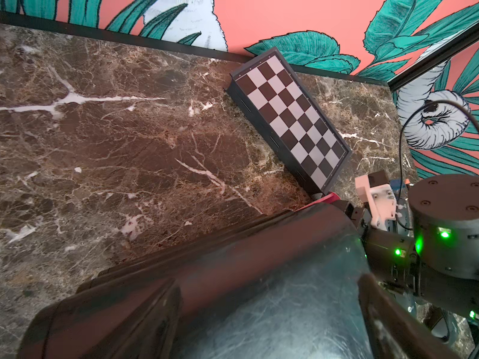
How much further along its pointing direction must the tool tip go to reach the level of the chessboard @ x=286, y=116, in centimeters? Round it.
29 centimeters.

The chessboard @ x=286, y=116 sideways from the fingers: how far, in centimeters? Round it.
Right by 3 centimeters.

